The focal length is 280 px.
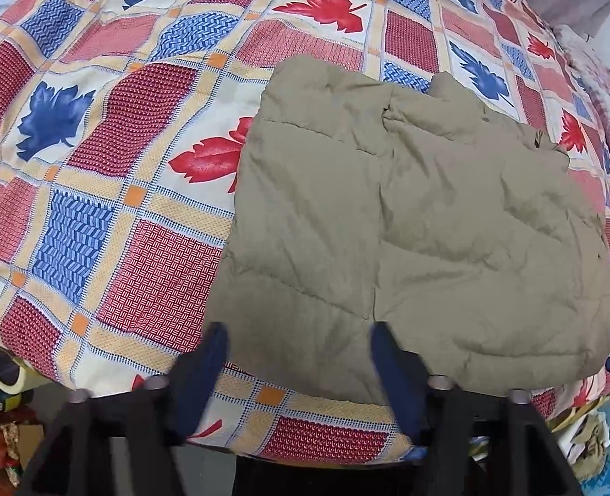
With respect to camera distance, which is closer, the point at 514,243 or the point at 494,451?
the point at 494,451

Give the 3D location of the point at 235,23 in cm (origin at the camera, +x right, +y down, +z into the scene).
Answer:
(-9.3, -30.9, 29.2)

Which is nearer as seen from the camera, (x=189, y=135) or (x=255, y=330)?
(x=255, y=330)

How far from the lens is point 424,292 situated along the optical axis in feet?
0.704

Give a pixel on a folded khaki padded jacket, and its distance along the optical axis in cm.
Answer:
(424, 234), 21.8 cm

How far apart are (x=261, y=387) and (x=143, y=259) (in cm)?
14.7

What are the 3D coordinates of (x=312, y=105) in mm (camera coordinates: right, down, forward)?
(7, -119, 218)

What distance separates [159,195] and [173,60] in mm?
169

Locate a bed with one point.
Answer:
[80, 197]

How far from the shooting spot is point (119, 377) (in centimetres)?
18.7

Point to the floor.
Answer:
[210, 487]

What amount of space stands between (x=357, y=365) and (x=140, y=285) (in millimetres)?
187

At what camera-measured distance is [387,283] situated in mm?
214

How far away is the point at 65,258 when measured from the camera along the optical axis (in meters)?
0.208

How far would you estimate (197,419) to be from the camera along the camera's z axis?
6.9 cm

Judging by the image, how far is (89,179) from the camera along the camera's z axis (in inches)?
9.02

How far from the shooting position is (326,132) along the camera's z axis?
0.209 metres

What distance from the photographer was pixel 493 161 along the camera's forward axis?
0.234 m

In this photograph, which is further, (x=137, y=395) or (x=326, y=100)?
(x=326, y=100)

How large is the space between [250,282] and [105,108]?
10.74 inches
